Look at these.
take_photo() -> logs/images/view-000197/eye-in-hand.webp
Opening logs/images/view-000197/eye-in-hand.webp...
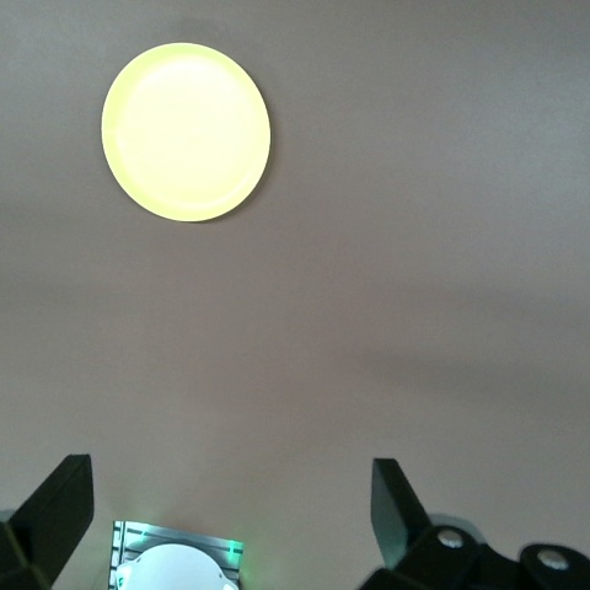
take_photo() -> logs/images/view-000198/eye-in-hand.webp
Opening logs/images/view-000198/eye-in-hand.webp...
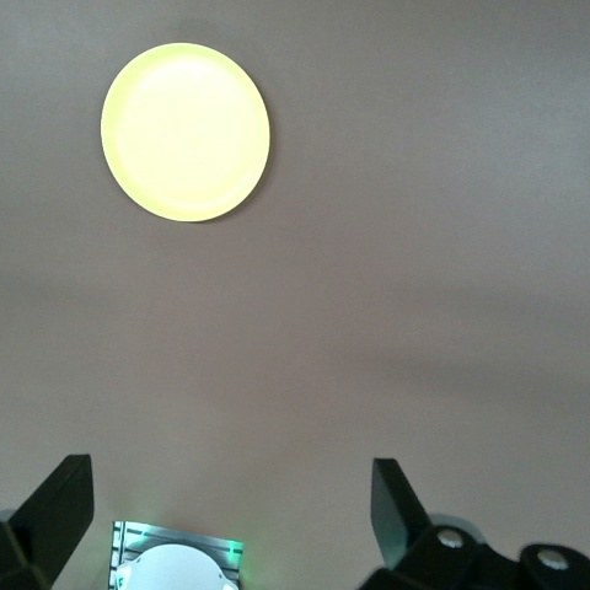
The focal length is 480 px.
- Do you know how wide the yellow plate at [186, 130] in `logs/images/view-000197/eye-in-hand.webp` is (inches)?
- 7.4 inches, roughly.
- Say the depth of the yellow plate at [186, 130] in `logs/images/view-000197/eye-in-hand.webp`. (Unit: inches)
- I'd estimate 20.7 inches.
